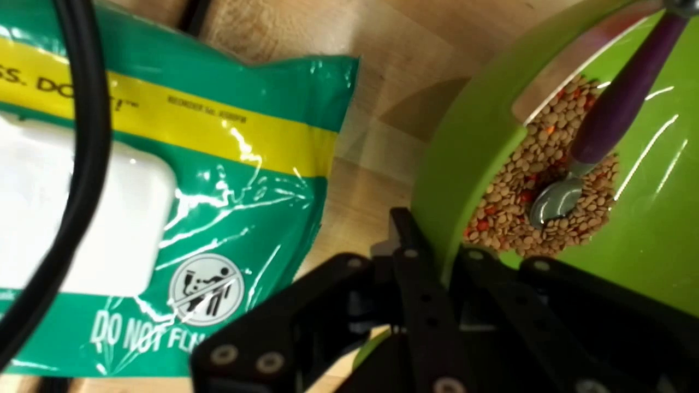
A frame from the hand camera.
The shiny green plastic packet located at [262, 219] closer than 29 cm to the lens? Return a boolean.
true
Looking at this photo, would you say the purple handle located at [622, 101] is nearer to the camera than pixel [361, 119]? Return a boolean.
true
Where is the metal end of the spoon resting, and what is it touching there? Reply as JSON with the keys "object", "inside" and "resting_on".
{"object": "spoon", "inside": "green bowl-like container", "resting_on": "small brown lentil-like pieces"}
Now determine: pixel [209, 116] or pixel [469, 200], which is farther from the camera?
pixel [209, 116]
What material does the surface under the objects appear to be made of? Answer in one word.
Wood
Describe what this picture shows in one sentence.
A black robotic gripper is at the edge of a green container holding brown lentil-like pieces and a purple-handled spoon, with a shiny green and yellow plastic packet lying nearby on a wooden surface.
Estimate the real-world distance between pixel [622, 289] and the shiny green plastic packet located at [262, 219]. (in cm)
12.8
